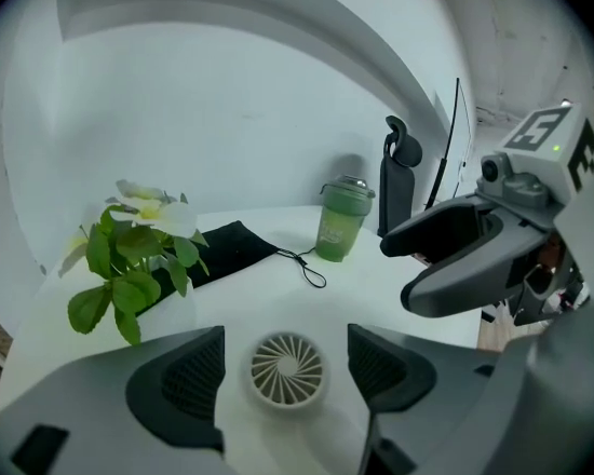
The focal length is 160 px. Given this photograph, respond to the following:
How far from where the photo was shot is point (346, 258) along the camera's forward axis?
1.062ft

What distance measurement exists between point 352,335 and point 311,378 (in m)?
0.053

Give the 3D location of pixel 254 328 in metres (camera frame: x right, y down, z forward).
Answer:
(-0.047, 0.101, 0.161)

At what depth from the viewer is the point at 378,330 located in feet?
0.226

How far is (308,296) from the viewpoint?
219 millimetres

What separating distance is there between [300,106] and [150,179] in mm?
539

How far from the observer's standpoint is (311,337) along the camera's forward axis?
0.163 metres

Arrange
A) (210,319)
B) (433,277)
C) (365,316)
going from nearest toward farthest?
(433,277), (210,319), (365,316)

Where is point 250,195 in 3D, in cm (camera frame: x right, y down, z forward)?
(-16.4, -14.8, 55.4)

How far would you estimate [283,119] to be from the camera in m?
0.488

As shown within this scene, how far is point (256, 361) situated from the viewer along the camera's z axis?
0.098m

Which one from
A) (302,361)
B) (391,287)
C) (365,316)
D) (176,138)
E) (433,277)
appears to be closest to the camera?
(433,277)

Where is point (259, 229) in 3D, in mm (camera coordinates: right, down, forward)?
(-88, -20, 379)

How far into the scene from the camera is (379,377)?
1.99 inches

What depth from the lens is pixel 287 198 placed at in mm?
648

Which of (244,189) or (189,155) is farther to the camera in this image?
(244,189)

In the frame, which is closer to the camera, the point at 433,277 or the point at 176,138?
the point at 433,277

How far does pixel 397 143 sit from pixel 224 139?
0.569 meters

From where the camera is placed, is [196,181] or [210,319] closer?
[210,319]

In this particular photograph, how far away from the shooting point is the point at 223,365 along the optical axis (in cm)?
7.1

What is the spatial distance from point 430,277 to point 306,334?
0.463 feet

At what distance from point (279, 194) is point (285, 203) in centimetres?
4.9

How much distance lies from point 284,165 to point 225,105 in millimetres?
281
